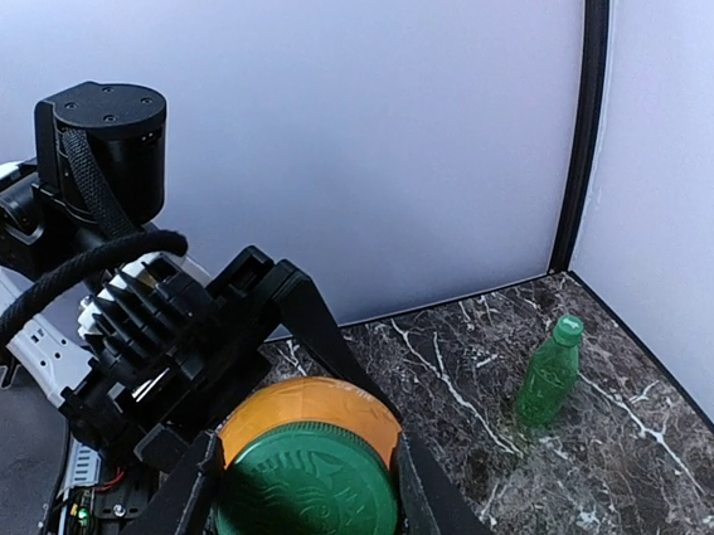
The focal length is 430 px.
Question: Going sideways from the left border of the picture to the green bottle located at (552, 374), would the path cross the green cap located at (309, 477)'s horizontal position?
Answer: yes

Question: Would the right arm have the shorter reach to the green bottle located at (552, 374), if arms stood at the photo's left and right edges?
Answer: yes

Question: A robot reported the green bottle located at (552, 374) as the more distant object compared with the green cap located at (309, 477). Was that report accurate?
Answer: yes

